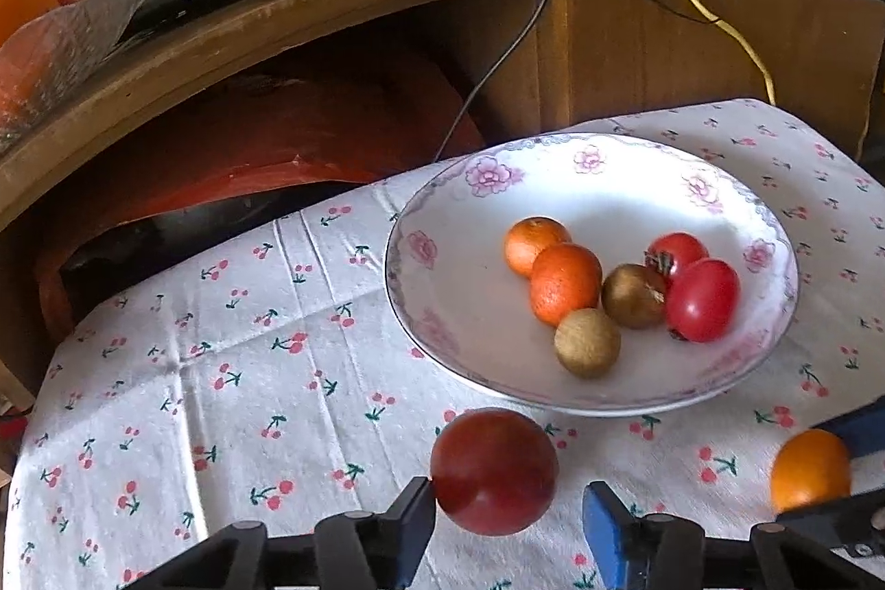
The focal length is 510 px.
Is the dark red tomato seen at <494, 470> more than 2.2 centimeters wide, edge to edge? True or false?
True.
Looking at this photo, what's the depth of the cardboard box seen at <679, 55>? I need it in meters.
It's 0.30 meters away.
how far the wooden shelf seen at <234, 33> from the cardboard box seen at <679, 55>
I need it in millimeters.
It comes to 293 millimeters.
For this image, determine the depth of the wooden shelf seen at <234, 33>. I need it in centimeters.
I'd say 16 centimeters.
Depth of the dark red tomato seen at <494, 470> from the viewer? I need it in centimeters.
I'd estimate 14 centimeters.
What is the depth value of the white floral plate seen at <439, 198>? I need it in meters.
It's roughly 0.25 meters from the lens.
